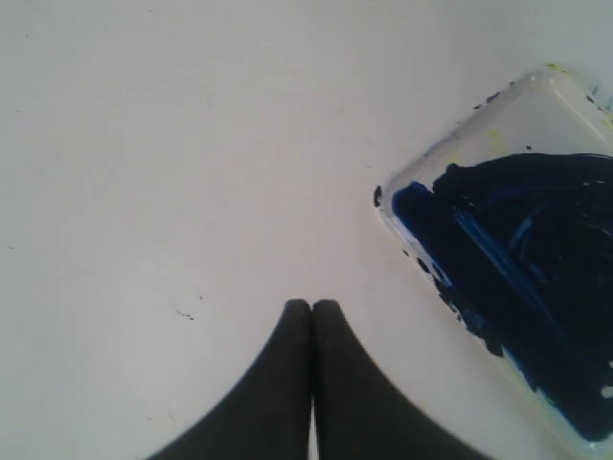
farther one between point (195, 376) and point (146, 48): Point (146, 48).
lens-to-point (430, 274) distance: 351 mm.
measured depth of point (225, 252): 368 mm.
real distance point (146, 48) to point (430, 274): 302 mm.
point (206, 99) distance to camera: 397 mm.
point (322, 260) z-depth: 365 mm.
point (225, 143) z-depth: 388 mm.
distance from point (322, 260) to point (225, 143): 124 mm.
